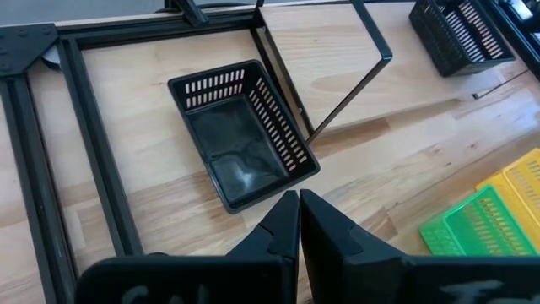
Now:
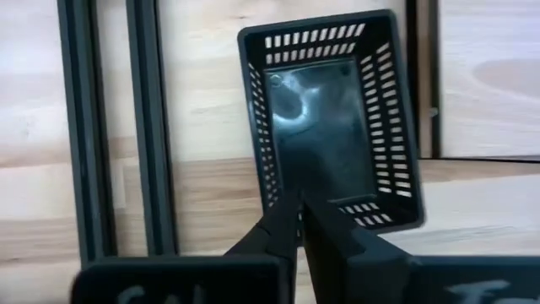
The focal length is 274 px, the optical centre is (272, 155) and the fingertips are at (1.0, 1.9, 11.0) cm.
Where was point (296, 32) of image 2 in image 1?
[204, 79]
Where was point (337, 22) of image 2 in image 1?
[228, 69]
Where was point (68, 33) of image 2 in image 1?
[13, 110]
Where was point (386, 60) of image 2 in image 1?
[263, 86]
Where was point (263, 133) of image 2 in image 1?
[201, 153]
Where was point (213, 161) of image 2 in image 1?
[160, 185]
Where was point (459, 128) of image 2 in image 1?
[318, 114]
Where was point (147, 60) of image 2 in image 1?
[91, 118]
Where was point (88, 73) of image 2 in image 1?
[36, 137]
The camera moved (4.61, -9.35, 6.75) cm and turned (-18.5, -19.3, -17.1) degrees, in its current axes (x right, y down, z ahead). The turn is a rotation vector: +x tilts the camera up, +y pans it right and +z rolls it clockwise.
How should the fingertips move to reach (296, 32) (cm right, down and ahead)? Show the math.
Match in image 1: (204, 79)
Lens distortion: small
With the camera's turn undone = (204, 79) rotated by (18.5, 19.3, 17.1) degrees = (338, -33)
Disparity in y = -33 - 32 = -65 px
Pixels from centre = -33 - 155 = -188 px
Depth = (focal length · move down - pixels from centre · move ahead) / disparity = (274 · (-9.35) - (-188) · 6.75) / (-65) = (-2561.9 - (-1269)) / (-65) = -1292.9 / (-65) = 19.9 cm
Right of the camera = (x - centre x) · depth / focal length = (296 - 272) · 19.9 / 274 = 1.7 cm
Down from the camera = (y - centre y) · depth / focal length = (32 - 155) · 19.9 / 274 = -8.9 cm
Offset = (right, down, depth) - fingertips = (1.7, -8.9, 19.9) - (1.0, 1.9, 11.0) = (0.7, -10.8, 8.9) cm
Between the fingers? no
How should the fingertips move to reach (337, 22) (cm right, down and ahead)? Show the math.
Match in image 1: (228, 69)
Lens distortion: small
With the camera's turn undone = (228, 69) rotated by (18.5, 19.3, 17.1) degrees = (370, -43)
Disparity in y = -43 - 22 = -65 px
Pixels from centre = -43 - 155 = -198 px
Depth = (focal length · move down - pixels from centre · move ahead) / disparity = (274 · (-9.35) - (-198) · 6.75) / (-65) = (-2561.9 - (-1336.5)) / (-65) = -1225.4 / (-65) = 18.9 cm
Right of the camera = (x - centre x) · depth / focal length = (337 - 272) · 18.9 / 274 = 4.5 cm
Down from the camera = (y - centre y) · depth / focal length = (22 - 155) · 18.9 / 274 = -9.2 cm
Offset = (right, down, depth) - fingertips = (4.5, -9.2, 18.9) - (1.0, 1.9, 11.0) = (3.5, -11.1, 7.9) cm
Between the fingers? no
